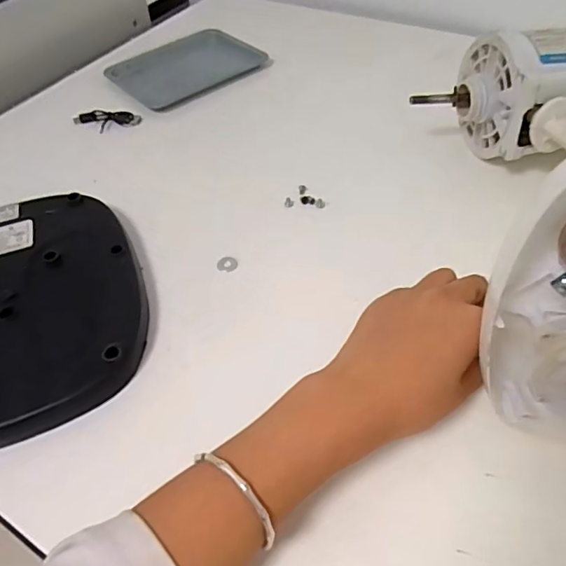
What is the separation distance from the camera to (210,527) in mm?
233

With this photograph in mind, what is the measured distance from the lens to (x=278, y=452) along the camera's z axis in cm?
24.9

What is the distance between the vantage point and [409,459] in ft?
0.966

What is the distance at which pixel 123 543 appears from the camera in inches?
8.86

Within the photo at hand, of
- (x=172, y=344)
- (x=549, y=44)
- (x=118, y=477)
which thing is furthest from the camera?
(x=549, y=44)

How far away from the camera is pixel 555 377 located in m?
0.252

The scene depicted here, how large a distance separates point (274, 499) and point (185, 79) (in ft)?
1.672

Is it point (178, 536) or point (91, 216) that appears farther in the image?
point (91, 216)

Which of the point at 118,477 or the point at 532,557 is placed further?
the point at 118,477

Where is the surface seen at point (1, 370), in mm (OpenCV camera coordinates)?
(-184, 57, 336)

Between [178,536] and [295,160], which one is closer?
[178,536]

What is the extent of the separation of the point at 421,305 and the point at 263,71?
430 millimetres

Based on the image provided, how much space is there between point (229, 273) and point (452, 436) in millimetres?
201

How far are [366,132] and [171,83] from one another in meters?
0.240

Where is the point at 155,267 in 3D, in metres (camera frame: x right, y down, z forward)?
(-0.102, -0.012, 0.411)

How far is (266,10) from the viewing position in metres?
0.698

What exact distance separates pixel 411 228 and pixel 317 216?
8.0 centimetres

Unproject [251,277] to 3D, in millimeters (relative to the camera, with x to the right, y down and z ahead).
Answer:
(-25, -5, 406)

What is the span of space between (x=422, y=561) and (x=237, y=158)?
1.223 feet

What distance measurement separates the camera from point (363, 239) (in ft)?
1.409

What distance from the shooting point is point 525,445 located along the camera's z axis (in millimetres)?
299

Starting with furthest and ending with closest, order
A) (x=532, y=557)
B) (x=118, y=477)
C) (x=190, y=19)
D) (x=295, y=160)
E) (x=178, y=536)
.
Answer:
(x=190, y=19)
(x=295, y=160)
(x=118, y=477)
(x=532, y=557)
(x=178, y=536)

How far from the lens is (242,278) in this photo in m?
0.405
